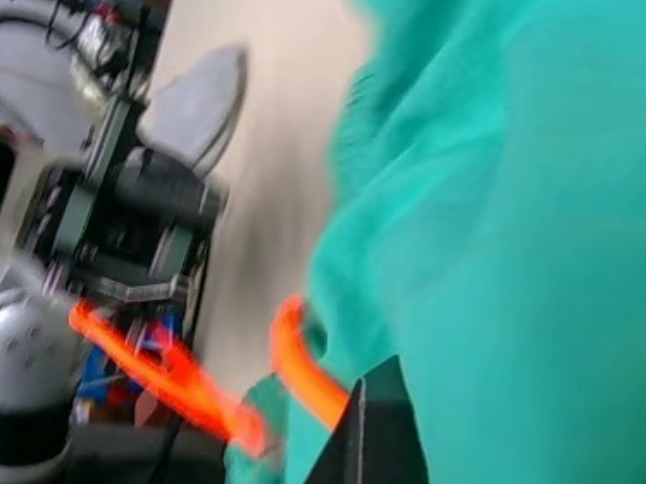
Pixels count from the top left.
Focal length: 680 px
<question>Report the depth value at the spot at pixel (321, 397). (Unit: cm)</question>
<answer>10.4</answer>
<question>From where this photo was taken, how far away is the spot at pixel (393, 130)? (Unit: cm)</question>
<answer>15.3</answer>
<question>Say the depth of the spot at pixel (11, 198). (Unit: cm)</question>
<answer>26.5</answer>
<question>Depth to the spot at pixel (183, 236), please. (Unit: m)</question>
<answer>0.284</answer>
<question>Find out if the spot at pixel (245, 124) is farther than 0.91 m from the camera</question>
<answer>no</answer>
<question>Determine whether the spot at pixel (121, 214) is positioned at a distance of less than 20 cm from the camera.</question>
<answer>no</answer>
